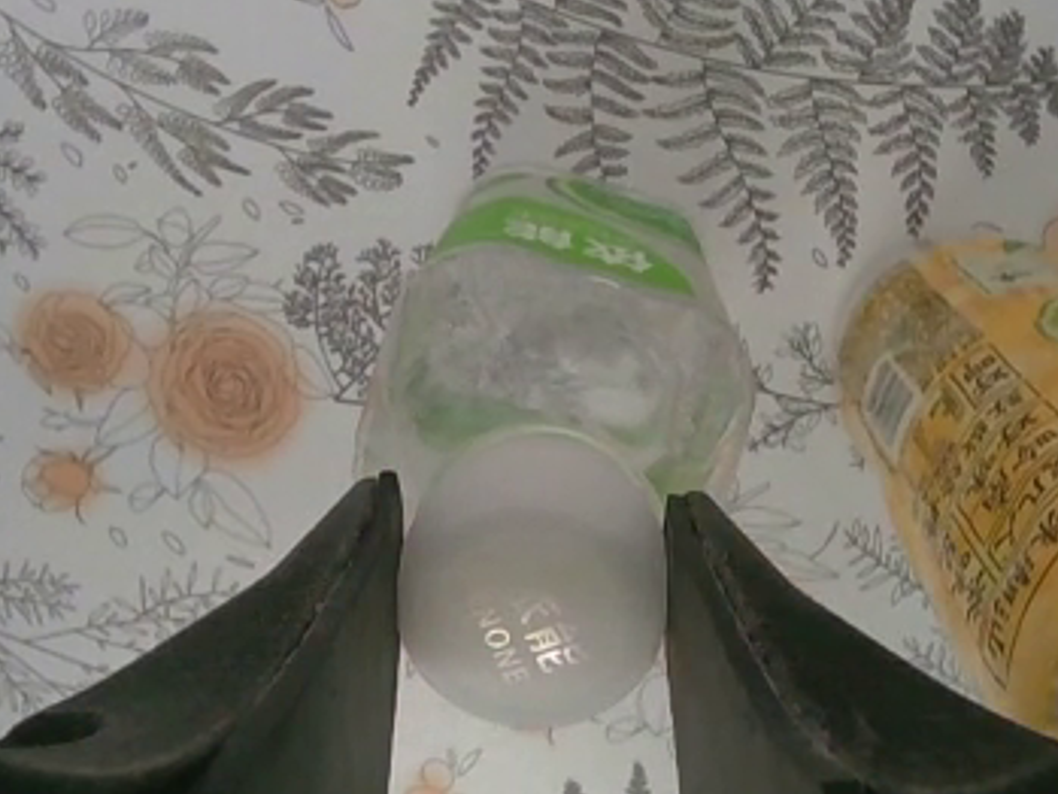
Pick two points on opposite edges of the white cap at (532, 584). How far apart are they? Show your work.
Actual size ≈ 3.5 cm
Edges: (532, 431), (532, 725)
Apparent size = 725 - 431 = 294 px
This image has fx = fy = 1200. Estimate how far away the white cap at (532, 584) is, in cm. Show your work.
Depth = focal length * actual size / apparent size = 1200 * 3.5 / 294 = 14.3 cm
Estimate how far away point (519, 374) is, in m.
0.163
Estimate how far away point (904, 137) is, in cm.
27.8
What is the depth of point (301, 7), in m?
0.285
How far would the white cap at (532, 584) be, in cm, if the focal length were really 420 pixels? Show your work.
Depth = focal length * actual size / apparent size = 420 * 3.5 / 294 = 5.0 cm
